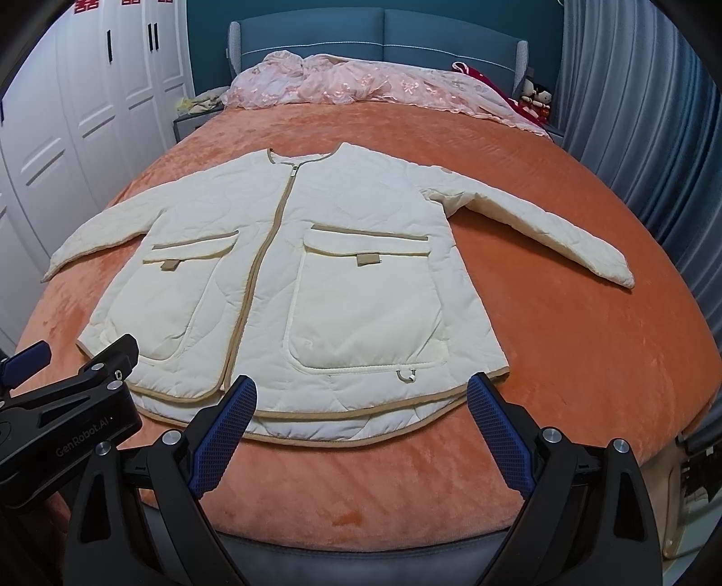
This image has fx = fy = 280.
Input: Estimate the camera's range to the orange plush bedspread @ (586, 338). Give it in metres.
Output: Around 0.29 meters
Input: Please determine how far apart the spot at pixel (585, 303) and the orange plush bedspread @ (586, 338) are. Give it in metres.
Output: Around 0.07 meters
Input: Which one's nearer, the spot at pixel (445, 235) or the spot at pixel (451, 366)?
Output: The spot at pixel (451, 366)
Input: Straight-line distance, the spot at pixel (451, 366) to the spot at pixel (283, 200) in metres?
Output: Around 0.37 meters
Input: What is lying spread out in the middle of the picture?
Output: It is a quilted jacket with a zip and two large front pockets.
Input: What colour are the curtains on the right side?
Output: Greyish blue.
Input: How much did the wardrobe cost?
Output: Can't tell from the photo.
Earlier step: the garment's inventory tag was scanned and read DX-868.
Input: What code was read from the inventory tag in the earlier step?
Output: The inventory tag read DX-868.
